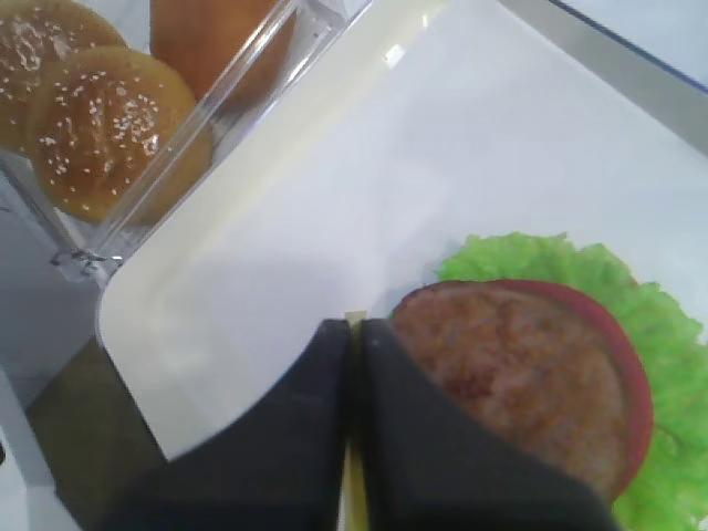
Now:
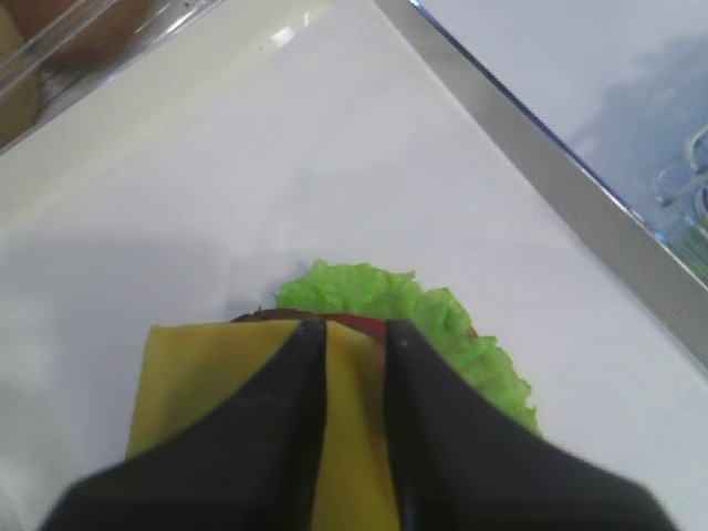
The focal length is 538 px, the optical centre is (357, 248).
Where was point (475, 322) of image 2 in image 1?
[633, 272]
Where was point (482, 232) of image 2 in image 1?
[627, 187]
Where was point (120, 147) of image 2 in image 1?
[281, 168]
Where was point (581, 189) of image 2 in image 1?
out of view
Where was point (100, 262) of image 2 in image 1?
[281, 267]
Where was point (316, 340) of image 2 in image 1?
on the gripper
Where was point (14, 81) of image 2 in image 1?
[197, 129]
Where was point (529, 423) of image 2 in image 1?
[704, 358]
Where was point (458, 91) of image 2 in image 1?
[580, 56]
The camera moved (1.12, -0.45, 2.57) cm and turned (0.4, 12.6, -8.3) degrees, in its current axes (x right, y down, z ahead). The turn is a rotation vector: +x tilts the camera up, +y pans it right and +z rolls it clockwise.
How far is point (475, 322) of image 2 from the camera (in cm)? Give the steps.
In image 1: (633, 272)
Lens distortion: small
With the camera's turn undone = (633, 272) rotated by (-0.4, -12.6, 8.3) degrees = (491, 302)
Disparity in y = 302 - 322 = -20 px
Pixels from centre = 302 - 248 = 54 px
Depth = (focal length · move down - pixels from centre · move ahead) / disparity = (538 · (-0.45) - 54 · 2.57) / (-20) = (-242.1 - 138.78) / (-20) = -380.88 / (-20) = 19.0 cm
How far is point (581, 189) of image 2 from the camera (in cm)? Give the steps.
In image 1: out of view, so can't triangulate
Depth by eye ≈ 19.2 cm
